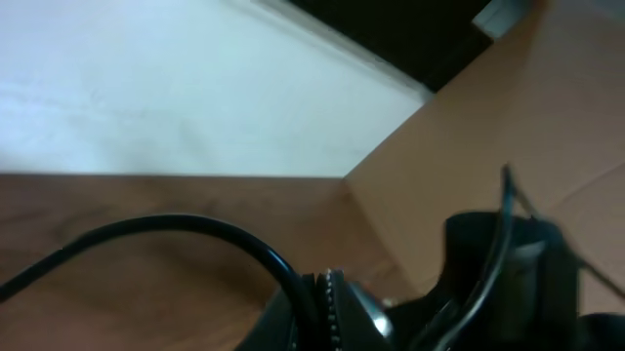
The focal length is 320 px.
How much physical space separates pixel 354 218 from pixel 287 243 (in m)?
0.32

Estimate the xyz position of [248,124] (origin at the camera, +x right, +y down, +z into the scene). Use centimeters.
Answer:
(-13.0, -10.1, 62.0)

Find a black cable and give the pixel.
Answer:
[243, 240]

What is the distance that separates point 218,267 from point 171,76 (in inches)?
12.88

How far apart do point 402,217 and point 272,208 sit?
41.9 cm

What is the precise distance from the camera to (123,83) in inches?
16.71

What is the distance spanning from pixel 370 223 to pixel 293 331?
0.98 meters

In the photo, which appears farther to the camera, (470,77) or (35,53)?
(470,77)

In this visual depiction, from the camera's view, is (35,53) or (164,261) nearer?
(35,53)

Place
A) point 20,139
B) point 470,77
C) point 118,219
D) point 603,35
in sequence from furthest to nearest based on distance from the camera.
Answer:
point 470,77
point 603,35
point 118,219
point 20,139

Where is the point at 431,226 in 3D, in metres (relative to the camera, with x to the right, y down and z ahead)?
(0.333, 0.146, 0.907)

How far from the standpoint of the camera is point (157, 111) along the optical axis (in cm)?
48.8

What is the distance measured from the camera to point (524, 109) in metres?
0.77

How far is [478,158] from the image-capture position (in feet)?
2.75

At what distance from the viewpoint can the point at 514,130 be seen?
0.79 meters

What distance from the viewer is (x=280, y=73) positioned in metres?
0.56

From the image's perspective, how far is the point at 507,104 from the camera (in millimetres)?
798

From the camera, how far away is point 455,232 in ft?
0.65

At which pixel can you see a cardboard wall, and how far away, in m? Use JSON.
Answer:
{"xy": [508, 127], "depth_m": 0.796}
